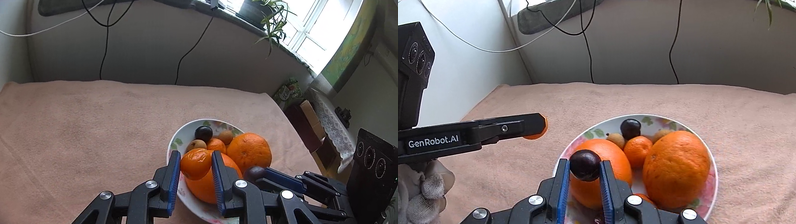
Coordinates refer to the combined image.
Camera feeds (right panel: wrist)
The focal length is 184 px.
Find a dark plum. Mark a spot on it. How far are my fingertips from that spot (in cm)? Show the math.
Where the fingertips would meet: pixel (583, 169), depth ≈ 12.9 cm
Dark plum: pixel (585, 169), depth ≈ 11.4 cm
Forward = object depth - fingertip depth = 11.4 - 12.9 = -1.5 cm
Right of the fingertips ≈ 0.1 cm
Down from the fingertips ≈ -0.4 cm
Straight-line distance = √(forward² + right² + down²) = √((-1.5)² + 0.1² + (-0.4)²) = 1.6 cm
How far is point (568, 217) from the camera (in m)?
0.159
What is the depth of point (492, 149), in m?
0.314
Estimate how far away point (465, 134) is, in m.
0.091
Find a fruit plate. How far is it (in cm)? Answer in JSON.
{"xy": [710, 187], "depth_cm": 13.5}
